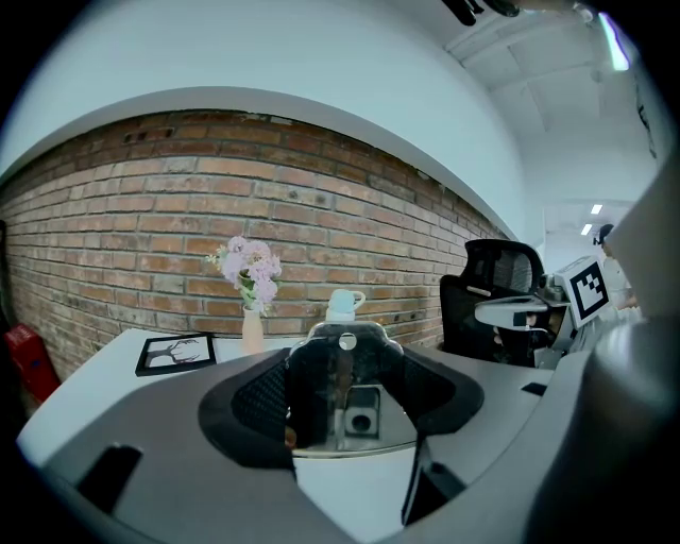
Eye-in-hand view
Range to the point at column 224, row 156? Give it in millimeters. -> ~335 millimeters
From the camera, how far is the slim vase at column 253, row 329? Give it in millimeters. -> ~370 millimeters
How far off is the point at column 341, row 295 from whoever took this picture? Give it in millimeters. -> ~434 millimeters
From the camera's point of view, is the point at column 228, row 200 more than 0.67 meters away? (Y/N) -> N
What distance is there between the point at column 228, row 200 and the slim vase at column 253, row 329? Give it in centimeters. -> ~35.5 centimeters
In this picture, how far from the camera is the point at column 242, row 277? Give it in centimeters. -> ~26.5 centimeters
